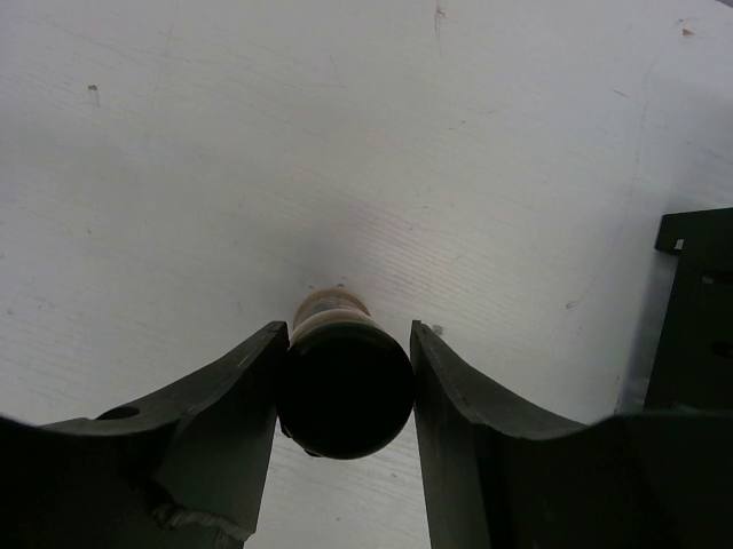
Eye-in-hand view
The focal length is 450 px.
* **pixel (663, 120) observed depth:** 9 inches
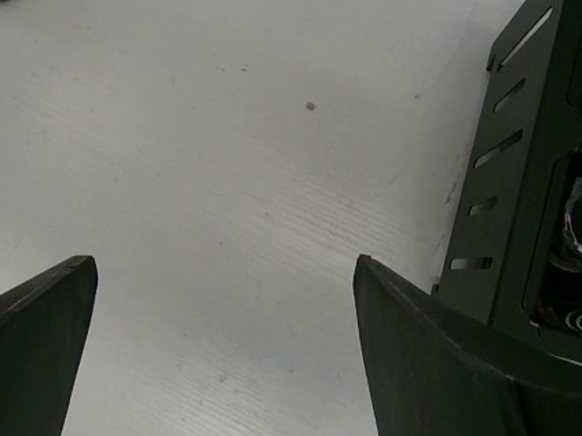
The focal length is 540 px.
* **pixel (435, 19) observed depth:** 15 inches
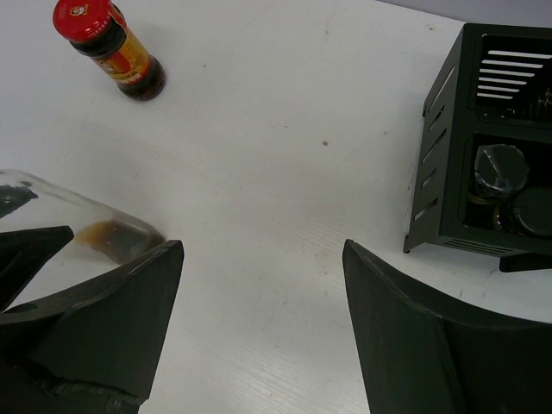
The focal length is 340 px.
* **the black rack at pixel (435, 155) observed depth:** 12 inches
